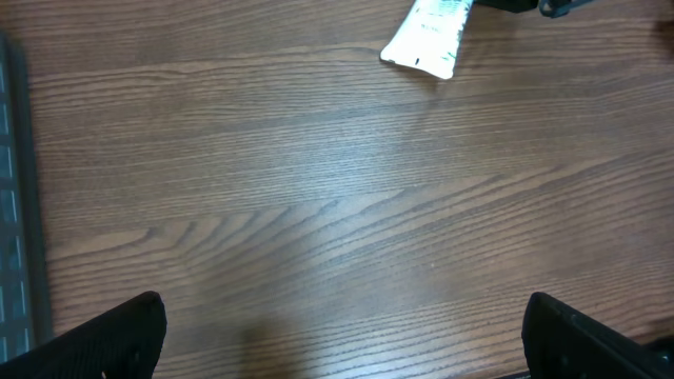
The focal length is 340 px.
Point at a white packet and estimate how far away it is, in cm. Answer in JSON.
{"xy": [422, 47], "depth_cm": 35.9}
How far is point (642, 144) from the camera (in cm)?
39.1
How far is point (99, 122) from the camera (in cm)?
33.0
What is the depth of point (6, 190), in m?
0.275
